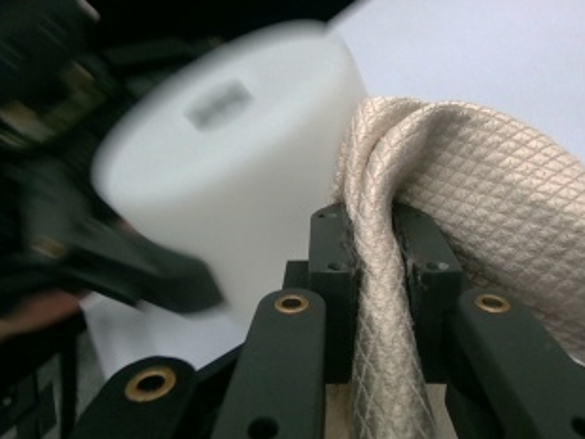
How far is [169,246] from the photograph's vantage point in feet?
0.383

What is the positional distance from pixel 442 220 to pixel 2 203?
0.468ft

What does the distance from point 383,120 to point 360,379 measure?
0.188 feet

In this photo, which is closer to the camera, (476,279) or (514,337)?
(514,337)

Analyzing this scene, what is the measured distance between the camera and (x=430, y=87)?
0.304 meters

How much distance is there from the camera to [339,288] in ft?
0.248

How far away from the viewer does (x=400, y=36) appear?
1.299 ft

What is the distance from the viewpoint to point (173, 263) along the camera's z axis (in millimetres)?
116

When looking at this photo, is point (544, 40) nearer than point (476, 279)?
No

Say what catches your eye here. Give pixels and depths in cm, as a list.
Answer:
- cup (228,169): 10.6 cm

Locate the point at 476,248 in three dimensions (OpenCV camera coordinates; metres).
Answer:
(0.044, 0.007, 0.095)

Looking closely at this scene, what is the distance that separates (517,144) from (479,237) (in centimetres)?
2.3

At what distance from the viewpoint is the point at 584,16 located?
0.903 feet

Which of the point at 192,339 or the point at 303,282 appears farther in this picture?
the point at 192,339

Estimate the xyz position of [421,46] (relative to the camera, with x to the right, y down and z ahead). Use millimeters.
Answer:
(117, -158, 362)

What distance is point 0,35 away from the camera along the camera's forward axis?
0.135 meters

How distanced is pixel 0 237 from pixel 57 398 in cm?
136.1

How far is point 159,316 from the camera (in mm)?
270
